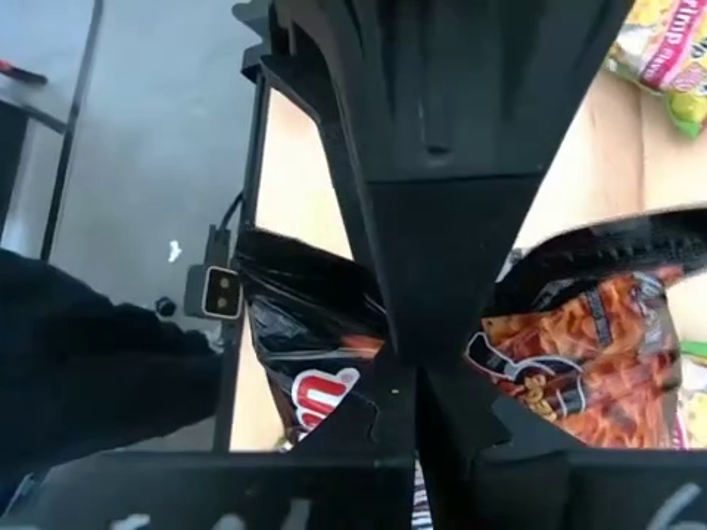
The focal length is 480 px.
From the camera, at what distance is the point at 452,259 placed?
8.1cm

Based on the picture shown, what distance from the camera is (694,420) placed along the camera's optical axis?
25.0 centimetres

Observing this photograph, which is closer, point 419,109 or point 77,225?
point 419,109

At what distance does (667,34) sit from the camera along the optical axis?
30.1 centimetres

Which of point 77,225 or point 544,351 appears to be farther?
point 77,225

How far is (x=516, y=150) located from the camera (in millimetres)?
74

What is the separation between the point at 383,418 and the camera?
0.213 ft

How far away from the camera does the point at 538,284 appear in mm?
124

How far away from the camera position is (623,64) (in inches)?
12.58

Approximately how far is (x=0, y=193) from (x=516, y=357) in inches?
103.37

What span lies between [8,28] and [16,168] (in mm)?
1089

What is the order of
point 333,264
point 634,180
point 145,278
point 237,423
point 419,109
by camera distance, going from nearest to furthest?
point 419,109, point 333,264, point 634,180, point 237,423, point 145,278

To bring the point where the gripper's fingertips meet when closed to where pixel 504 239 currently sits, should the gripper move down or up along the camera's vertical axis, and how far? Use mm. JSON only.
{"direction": "up", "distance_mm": 24}

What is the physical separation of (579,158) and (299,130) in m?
0.260

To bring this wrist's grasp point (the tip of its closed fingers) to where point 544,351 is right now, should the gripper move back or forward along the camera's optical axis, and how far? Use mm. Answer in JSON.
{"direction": "forward", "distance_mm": 20}

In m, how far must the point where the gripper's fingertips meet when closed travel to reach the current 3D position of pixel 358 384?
0.035

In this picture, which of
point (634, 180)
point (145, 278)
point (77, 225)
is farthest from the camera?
point (77, 225)

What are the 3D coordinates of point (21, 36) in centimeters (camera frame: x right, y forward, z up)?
(-180.3, 265.2, 124.5)

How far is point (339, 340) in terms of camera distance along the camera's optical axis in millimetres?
122

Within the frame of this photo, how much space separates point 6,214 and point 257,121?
87.66 inches

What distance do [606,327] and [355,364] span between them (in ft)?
0.233

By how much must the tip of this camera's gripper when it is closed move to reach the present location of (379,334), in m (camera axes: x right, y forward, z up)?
(-0.008, 0.011, 0.002)

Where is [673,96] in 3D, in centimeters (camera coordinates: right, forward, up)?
(20.8, 30.2, 11.0)

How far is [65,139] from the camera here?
2.222 m

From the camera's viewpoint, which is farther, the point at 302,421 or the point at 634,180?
the point at 634,180

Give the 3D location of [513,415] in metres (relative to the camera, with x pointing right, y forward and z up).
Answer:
(0.022, 0.065, -0.021)
